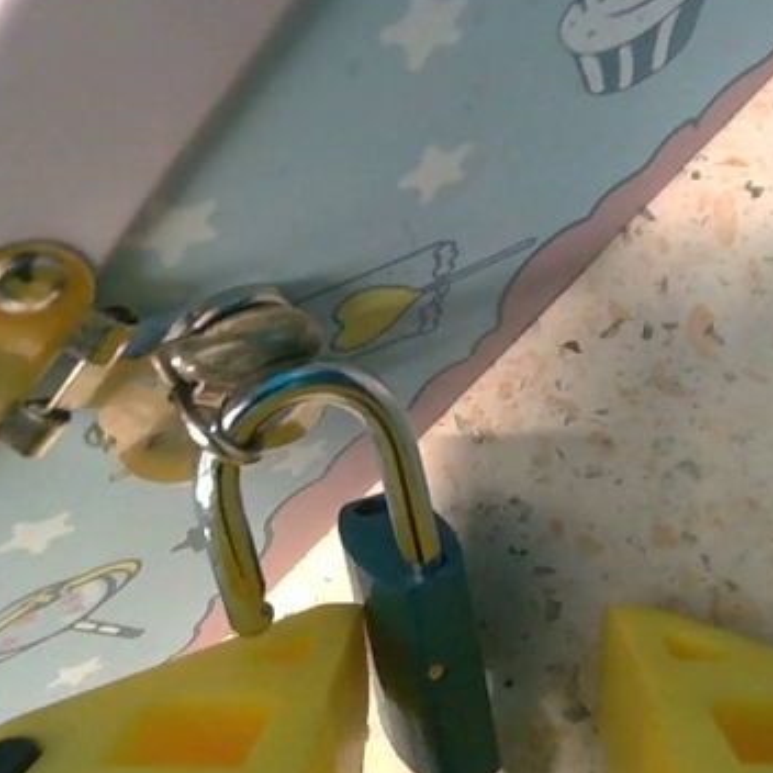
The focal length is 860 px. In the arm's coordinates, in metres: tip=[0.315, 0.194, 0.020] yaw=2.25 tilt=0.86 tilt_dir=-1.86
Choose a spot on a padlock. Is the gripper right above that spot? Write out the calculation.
Padlock: pixel (420, 629)
Going straight down, the gripper lands at: (483, 648)
Error right in the image ≈ 0.001 m
Error up in the image ≈ 0.003 m
Image right, in the arm's axes = (cos(yaw), sin(yaw)) = (cos(2.25), sin(2.25)) = (-0.628, 0.778)
Image up, in the arm's axes = (-sin(yaw), cos(yaw)) = (-0.778, -0.628)
Move = error right × image right + error up × image up = 0.001 × (-0.628, 0.778) + 0.003 × (-0.778, -0.628) = (-0.003, -0.001) m
Goal = tip + move = (0.315, 0.194) + (-0.003, -0.001) = (0.312, 0.193) m
Length of the move = √((-0.003)² + (-0.001)²) = 0.003 m
Lined up (within 0.02 m)? 0.003 < 0.02, so yes
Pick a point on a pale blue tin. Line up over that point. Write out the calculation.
Pale blue tin: pixel (490, 80)
Going straight down, the gripper lands at: (483, 648)
Error right in the image ≈ 0.020 m
Error up in the image ≈ 0.048 m
Image right, in the arm's axes = (cos(yaw), sin(yaw)) = (cos(2.25), sin(2.25)) = (-0.628, 0.778)
Image up, in the arm's axes = (-sin(yaw), cos(yaw)) = (-0.778, -0.628)
Move = error right × image right + error up × image up = 0.020 × (-0.628, 0.778) + 0.048 × (-0.778, -0.628) = (-0.050, -0.015) m
Goal = tip + move = (0.315, 0.194) + (-0.050, -0.015) = (0.265, 0.179) m
Length of the move = √((-0.050)² + (-0.015)²) = 0.052 m
Already lined up (within 0.02 m)? 0.052 ≥ 0.02, so no
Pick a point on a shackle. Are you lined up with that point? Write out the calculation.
Shackle: pixel (341, 391)
Going straight down, the gripper lands at: (483, 648)
Error right in the image ≈ 0.005 m (as if seen from straight overhead; perspective puts the point's pixel left of the landing spot)
Error up in the image ≈ 0.024 m
Image right, in the arm's axes = (cos(yaw), sin(yaw)) = (cos(2.25), sin(2.25)) = (-0.628, 0.778)
Image up, in the arm's axes = (-sin(yaw), cos(yaw)) = (-0.778, -0.628)
Move = error right × image right + error up × image up = 0.005 × (-0.628, 0.778) + 0.024 × (-0.778, -0.628) = (-0.022, -0.011) m
Goal = tip + move = (0.315, 0.194) + (-0.022, -0.011) = (0.293, 0.183) m
Length of the move = √((-0.022)² + (-0.011)²) = 0.025 m
Lined up (within 0.02 m)? 0.025 ≥ 0.02, so no
